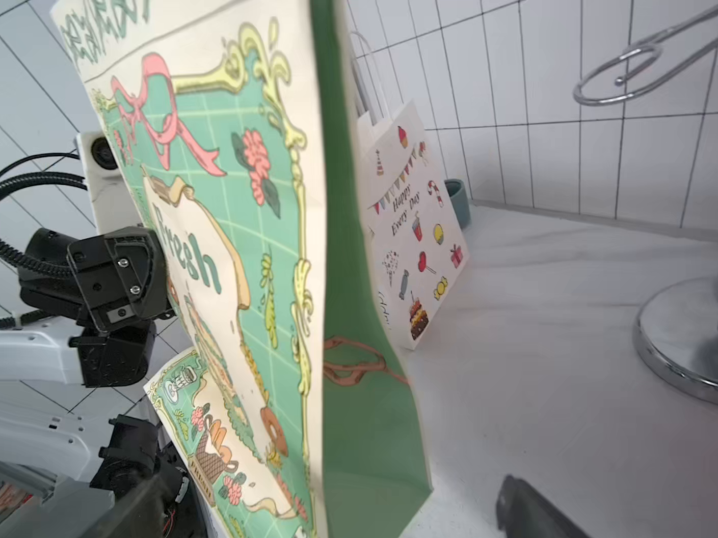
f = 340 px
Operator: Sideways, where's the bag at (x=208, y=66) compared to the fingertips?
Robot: 2.8 centimeters to the left
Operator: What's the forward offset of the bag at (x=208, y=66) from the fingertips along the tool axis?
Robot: 2.8 centimeters
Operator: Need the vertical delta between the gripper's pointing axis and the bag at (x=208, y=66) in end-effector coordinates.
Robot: 9.8 centimeters up
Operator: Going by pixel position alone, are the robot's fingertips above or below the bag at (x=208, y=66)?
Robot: below
